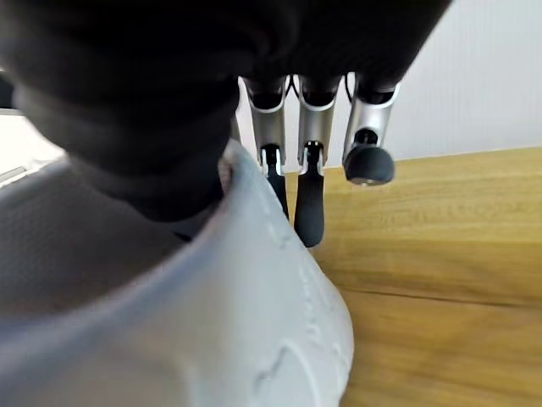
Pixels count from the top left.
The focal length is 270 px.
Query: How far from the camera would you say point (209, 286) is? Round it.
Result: It's 3 in away.
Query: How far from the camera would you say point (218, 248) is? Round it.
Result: It's 3 in away.
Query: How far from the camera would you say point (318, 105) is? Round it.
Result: It's 5 in away.
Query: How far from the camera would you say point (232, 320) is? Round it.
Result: It's 3 in away.
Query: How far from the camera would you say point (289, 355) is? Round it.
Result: It's 3 in away.
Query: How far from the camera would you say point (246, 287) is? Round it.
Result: It's 3 in away.
